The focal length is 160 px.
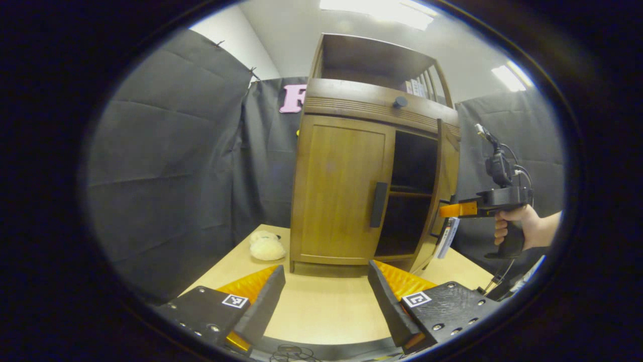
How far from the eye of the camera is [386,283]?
0.083 m

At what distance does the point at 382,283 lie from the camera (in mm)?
84

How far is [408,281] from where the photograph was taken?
79mm

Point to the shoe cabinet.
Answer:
(371, 176)
